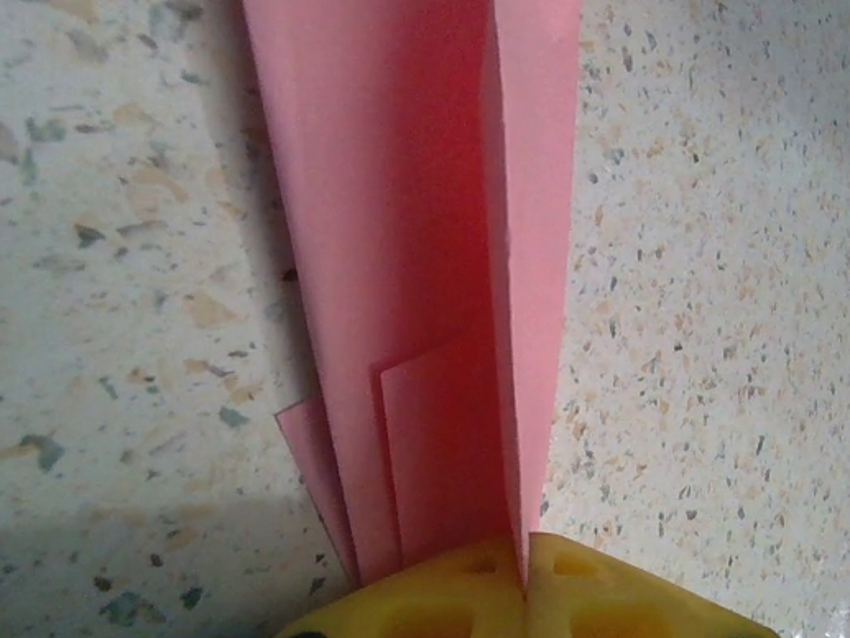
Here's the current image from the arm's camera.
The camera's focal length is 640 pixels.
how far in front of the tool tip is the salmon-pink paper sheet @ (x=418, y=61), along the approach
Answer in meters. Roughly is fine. 0.02 meters
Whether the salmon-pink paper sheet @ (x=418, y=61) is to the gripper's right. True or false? false
